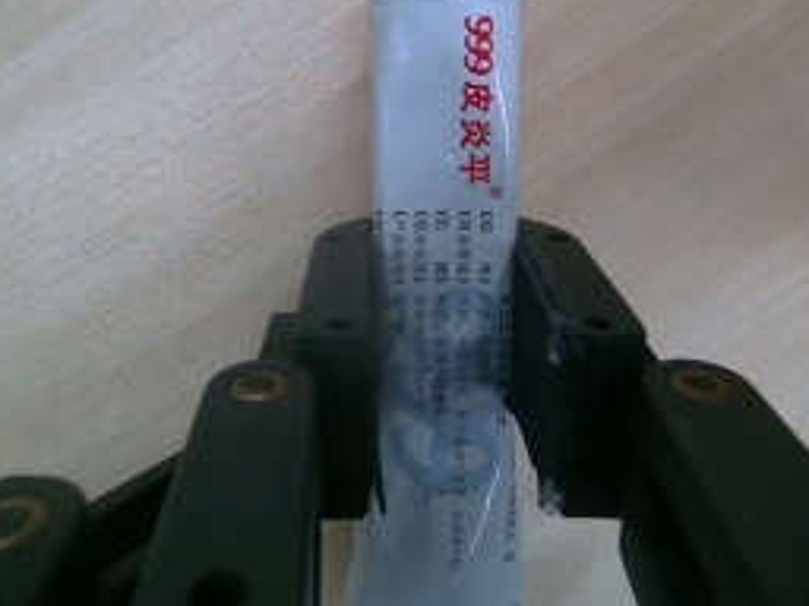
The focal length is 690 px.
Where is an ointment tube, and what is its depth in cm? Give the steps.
Position in the image: (450, 206)
Opposite edges: (374, 233), (513, 233)
Span in pixels = 513 − 374 = 139 px
True span ≈ 1.9 cm
Depth = focal length × true span / span in pixels = 690 × 1.9 / 139 = 9.4 cm
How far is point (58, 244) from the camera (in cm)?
11.6
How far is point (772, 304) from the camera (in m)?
0.14
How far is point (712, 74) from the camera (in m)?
0.13
